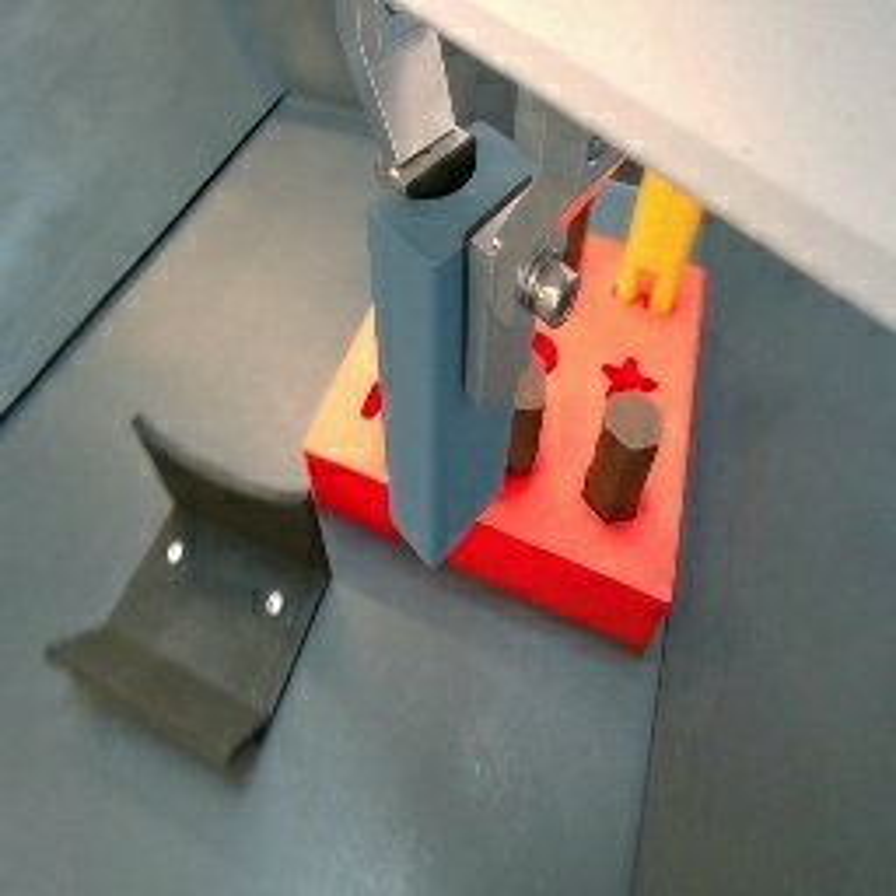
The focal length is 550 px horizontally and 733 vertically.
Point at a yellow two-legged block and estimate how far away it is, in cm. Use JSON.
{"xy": [656, 232], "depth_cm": 36.7}
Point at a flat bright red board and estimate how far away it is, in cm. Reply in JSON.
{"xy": [526, 561], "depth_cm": 32.5}
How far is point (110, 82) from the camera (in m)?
0.52
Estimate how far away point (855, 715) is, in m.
0.23
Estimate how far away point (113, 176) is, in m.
0.50
